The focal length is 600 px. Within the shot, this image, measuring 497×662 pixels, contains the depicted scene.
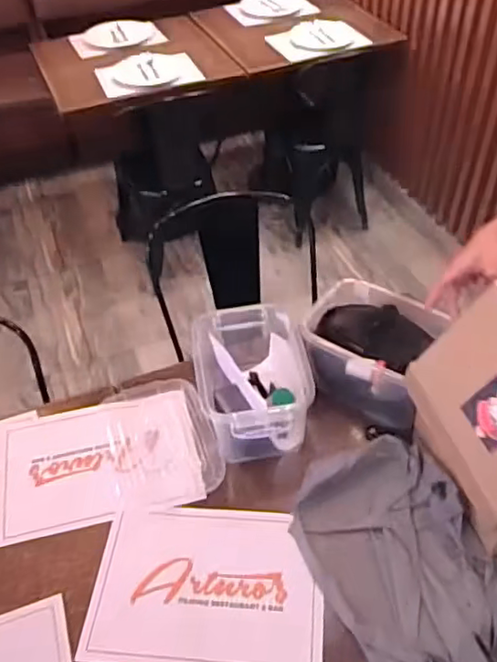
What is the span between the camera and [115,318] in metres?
2.122

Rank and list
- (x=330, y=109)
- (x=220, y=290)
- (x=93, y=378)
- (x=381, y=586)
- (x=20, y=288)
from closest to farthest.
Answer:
(x=381, y=586) < (x=220, y=290) < (x=93, y=378) < (x=20, y=288) < (x=330, y=109)

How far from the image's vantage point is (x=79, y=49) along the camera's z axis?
2.136m

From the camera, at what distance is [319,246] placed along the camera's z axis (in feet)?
7.740

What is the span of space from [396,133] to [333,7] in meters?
0.531

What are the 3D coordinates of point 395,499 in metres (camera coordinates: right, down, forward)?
(0.237, 0.273, 0.958)

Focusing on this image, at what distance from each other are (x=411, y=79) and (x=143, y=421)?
176.5 cm

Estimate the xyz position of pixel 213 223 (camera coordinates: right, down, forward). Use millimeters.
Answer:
(-85, -262, 1484)

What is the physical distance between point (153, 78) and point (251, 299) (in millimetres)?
941

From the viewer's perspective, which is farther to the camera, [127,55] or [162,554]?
[127,55]

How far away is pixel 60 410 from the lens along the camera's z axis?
111.5cm

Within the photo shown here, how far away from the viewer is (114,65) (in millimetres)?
2072

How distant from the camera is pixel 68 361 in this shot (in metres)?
2.016

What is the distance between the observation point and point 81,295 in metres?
2.228

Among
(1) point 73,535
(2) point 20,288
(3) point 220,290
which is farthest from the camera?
(2) point 20,288

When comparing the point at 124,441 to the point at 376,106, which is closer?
the point at 124,441

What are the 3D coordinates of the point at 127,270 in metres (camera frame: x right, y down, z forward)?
(-0.461, -0.228, 2.322)

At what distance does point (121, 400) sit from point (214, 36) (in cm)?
162.1

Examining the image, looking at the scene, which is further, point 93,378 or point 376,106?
point 376,106

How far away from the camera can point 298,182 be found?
2290 mm

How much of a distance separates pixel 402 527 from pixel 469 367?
0.950 ft

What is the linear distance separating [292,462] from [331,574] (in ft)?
0.698

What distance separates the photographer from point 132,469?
102.8cm
